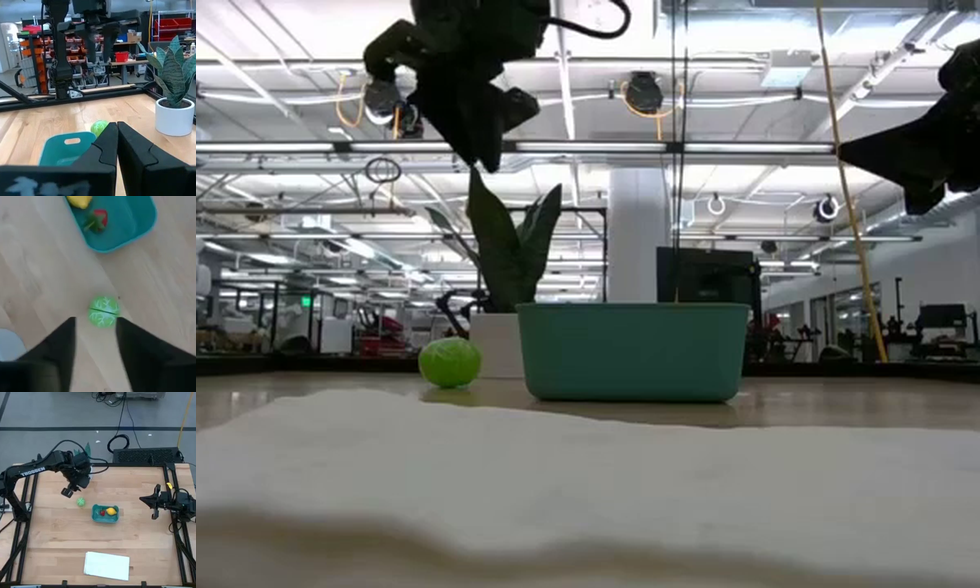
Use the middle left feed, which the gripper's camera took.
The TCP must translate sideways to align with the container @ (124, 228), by 6.0 cm right.
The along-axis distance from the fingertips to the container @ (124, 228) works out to 21.5 cm.
